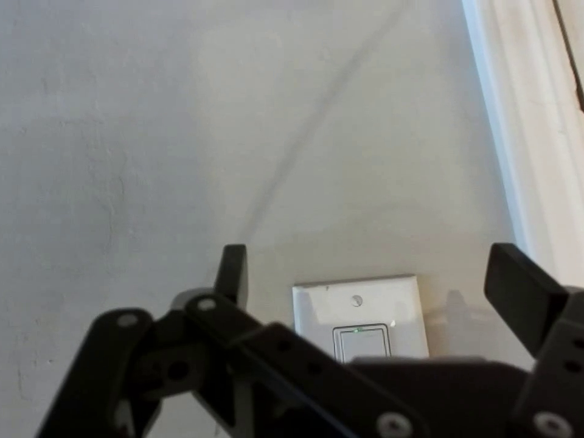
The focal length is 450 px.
**Question:** Does the camera see pixel column 229, row 278 from a shorter distance than pixel column 469, row 229?
**Answer:** yes

**Question:** Checking: how far is the grey painted wall at column 138, row 152 from my camera right now? Give it in cm. Use a full sentence.
**Answer:** The grey painted wall at column 138, row 152 lies at roughly 32.8 cm from the camera.

**Question:** What distance is pixel column 274, row 213 from the camera at? Give it in cm. Use a full sentence.
**Answer:** The camera is separated from pixel column 274, row 213 by 31.0 cm.

**Question:** Pixel column 333, row 123 is how far from the camera? Give it in cm. Use a full sentence.
**Answer:** The camera's distance to pixel column 333, row 123 comes out to 32.4 cm.

